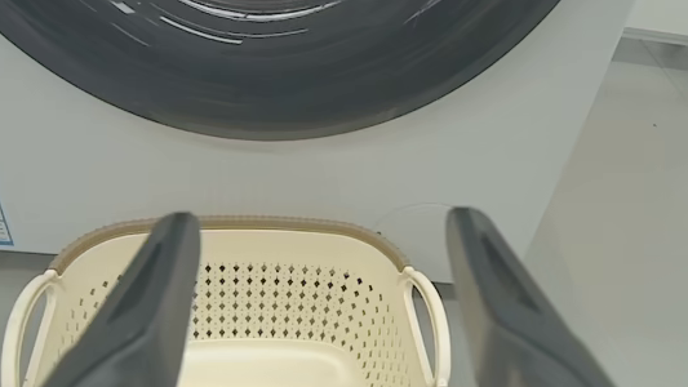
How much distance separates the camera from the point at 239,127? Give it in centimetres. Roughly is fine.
Estimated at 45 cm.
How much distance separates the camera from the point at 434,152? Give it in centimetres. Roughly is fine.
Estimated at 52 cm.
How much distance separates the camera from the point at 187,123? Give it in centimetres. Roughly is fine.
Estimated at 44 cm.
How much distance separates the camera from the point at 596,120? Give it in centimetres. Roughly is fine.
Estimated at 97 cm.
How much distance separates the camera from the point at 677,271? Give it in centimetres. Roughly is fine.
Estimated at 75 cm.
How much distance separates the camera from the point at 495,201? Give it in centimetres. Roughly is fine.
Estimated at 56 cm.
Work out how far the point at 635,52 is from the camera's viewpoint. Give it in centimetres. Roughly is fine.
I'd estimate 117 cm.
